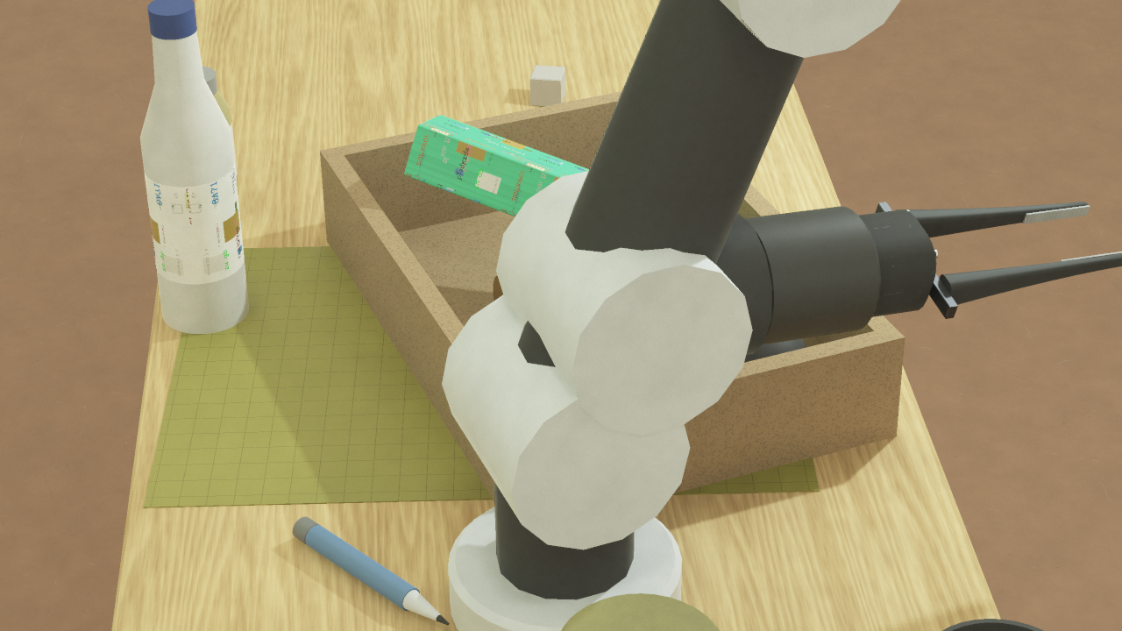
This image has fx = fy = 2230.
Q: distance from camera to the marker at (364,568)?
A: 1.29m
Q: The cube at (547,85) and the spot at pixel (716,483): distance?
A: 0.53m
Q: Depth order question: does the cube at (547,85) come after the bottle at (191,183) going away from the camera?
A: yes
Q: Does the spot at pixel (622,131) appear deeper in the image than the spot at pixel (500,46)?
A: no
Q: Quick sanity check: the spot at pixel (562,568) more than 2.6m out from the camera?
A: no
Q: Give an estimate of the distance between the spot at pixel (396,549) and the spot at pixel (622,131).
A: 0.33m
